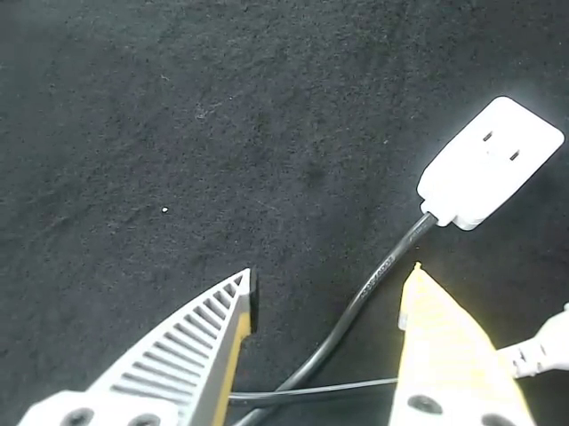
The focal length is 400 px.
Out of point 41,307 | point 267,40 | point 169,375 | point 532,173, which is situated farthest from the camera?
point 267,40

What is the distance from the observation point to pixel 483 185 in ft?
0.490

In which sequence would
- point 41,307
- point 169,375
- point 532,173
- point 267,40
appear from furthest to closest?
point 267,40
point 41,307
point 532,173
point 169,375

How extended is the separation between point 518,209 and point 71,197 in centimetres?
19.3

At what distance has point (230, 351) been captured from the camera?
0.102m

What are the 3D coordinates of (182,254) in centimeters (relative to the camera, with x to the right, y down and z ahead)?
(-3.9, 2.0, 17.3)

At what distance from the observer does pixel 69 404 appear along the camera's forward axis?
7.2 centimetres

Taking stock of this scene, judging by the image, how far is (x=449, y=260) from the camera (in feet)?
0.522

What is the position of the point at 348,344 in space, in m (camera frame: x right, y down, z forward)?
(0.028, 0.052, 0.153)

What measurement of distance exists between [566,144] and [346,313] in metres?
0.117

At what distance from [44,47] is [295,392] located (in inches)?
8.57

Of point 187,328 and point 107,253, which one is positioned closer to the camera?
point 187,328

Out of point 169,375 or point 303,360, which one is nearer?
point 169,375

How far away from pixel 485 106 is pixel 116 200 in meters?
0.170

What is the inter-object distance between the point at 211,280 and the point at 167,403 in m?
0.093

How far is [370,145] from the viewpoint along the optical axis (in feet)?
0.589

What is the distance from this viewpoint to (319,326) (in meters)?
0.156

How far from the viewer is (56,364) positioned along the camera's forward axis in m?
0.164

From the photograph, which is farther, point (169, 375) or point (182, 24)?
point (182, 24)

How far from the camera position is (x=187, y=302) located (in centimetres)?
16.5

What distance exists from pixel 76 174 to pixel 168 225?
54mm

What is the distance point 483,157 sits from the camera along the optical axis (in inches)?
5.99

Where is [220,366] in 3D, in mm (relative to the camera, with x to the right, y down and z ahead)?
(-13, 36, 93)
